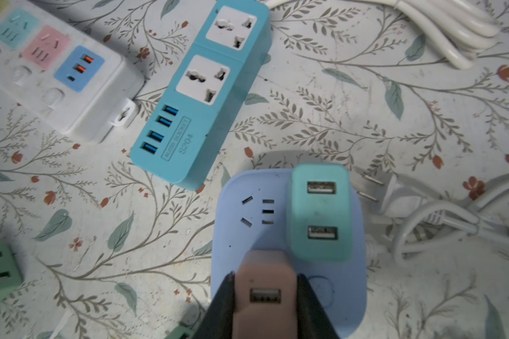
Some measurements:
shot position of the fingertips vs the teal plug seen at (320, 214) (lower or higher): lower
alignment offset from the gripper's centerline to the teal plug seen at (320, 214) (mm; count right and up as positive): +24, +34
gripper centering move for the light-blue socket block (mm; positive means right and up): -5, +5
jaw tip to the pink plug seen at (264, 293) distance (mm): 16
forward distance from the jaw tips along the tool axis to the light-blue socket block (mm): 44
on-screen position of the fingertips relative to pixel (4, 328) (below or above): above
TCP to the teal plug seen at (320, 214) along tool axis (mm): 6
